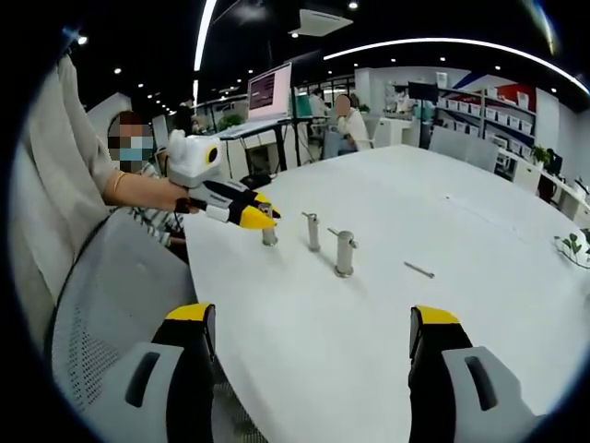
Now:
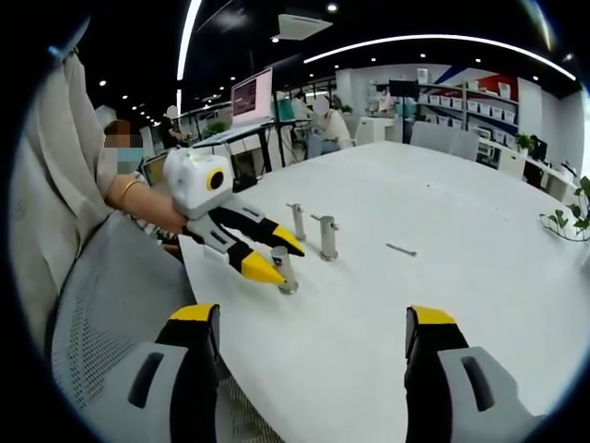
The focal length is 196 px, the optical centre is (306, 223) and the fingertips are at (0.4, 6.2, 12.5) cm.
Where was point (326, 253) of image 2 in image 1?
[341, 269]
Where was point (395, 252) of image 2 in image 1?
[412, 272]
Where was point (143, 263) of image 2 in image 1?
[144, 265]
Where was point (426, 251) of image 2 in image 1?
[442, 271]
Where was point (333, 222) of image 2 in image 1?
[352, 239]
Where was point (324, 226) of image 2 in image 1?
[342, 242]
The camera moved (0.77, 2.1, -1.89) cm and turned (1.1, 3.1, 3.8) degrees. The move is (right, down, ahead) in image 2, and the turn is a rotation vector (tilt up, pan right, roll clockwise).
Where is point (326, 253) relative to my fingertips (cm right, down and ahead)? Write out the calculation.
In image 1: (341, 269)
Lens distortion: small
With the camera's turn undone = (341, 269) rotated by (-1.1, -3.1, -3.8) degrees = (333, 271)
Parallax in y = 271 - 253 = 18 px
Pixels from centre = 271 - 223 = 48 px
Depth = (focal length * move down - pixels from centre * move ahead) / parallax = (196 * 2.1 - 48 * (-1.89)) / 18 = (411.6 - (-90.72)) / 18 = 502.32 / 18 = 27.9 cm
Right of the camera = (x - centre x) * depth / focal length = (326 - 306) * 27.9 / 196 = 2.8 cm
Down from the camera = (y - centre y) * depth / focal length = (253 - 223) * 27.9 / 196 = 4.3 cm
From the fingertips = (right, down, depth) - fingertips = (2.8, 4.3, 27.9) - (0.4, 6.2, 12.5) = (2.4, -1.9, 15.4) cm
Is that point where the fingertips would close? no
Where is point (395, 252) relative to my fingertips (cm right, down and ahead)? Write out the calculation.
In image 1: (412, 272)
Lens distortion: too large to triangulate
Estimated depth ~ 27.6 cm
Right of the camera ~ 13.7 cm
Down from the camera ~ 4.5 cm
From the fingertips = (right, down, depth) - fingertips = (13.7, 4.5, 27.6) - (0.4, 6.2, 12.5) = (13.3, -1.7, 15.1) cm
Is that point where the fingertips would close? no
